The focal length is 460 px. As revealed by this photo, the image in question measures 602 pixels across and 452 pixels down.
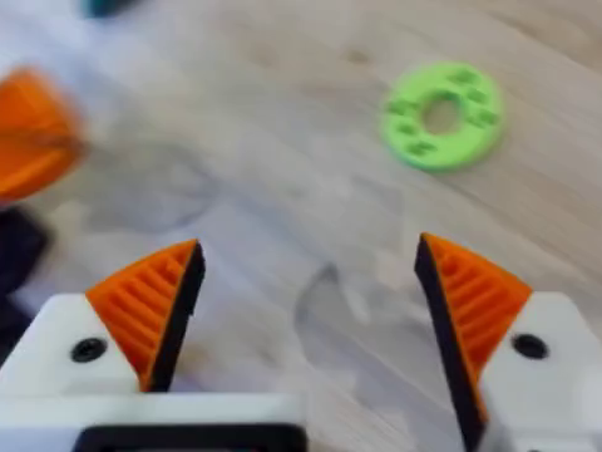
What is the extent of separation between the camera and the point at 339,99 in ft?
1.318

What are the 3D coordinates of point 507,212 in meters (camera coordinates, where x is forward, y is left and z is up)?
(0.365, -0.164, 0.011)

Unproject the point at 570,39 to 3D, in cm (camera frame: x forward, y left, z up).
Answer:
(36.5, -21.6, 15.0)

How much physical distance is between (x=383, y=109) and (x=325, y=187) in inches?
3.27

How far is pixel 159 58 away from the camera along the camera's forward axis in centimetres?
44.4

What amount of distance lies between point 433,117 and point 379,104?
0.047 m

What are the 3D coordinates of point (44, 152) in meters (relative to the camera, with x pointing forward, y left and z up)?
(0.252, 0.141, 0.041)

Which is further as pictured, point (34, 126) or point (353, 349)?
point (353, 349)

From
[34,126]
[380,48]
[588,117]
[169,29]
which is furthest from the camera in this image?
[169,29]

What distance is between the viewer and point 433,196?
37.8 centimetres

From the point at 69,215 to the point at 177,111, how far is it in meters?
0.148

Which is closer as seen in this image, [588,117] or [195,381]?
[588,117]

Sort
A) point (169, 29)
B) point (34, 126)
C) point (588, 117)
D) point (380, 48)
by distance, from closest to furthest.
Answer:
point (34, 126)
point (588, 117)
point (380, 48)
point (169, 29)

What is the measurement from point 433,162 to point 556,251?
0.384 ft

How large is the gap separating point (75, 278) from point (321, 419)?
266 millimetres

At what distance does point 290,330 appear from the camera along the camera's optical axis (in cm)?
39.6

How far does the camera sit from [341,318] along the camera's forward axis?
1.271 feet

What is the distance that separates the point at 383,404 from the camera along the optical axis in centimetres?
37.6

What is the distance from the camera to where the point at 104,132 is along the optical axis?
0.449 m

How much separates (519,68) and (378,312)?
231mm

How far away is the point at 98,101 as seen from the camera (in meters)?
0.454

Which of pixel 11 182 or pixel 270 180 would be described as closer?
pixel 11 182

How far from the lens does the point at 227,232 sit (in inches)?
16.28
